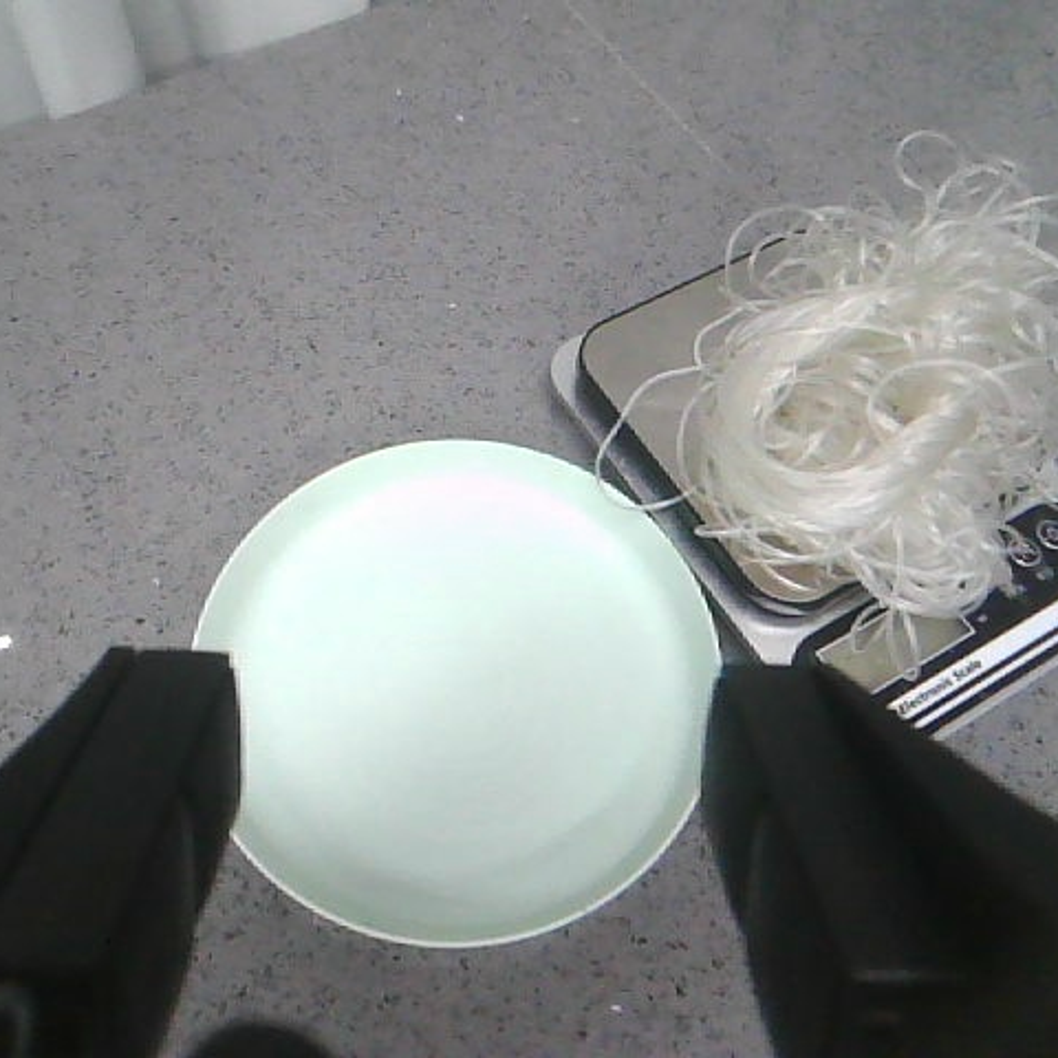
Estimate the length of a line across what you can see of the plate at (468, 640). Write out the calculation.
True size ~ 18.1 cm
Edge pixels: (414, 443), (516, 937)
Apparent size = sqrt((516 - 414)**2 + (937 - 443)**2) = 504 px
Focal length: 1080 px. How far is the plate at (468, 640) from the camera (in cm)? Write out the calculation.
Distance from the camera = focal length * true size / apparent size = 1080 * 18.1 / 504 = 38.8 cm
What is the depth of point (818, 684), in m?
0.104
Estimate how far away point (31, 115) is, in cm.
54.9
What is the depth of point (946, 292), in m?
0.343
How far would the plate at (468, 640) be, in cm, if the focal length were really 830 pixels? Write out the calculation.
Distance from the camera = focal length * true size / apparent size = 830 * 18.1 / 504 = 29.8 cm
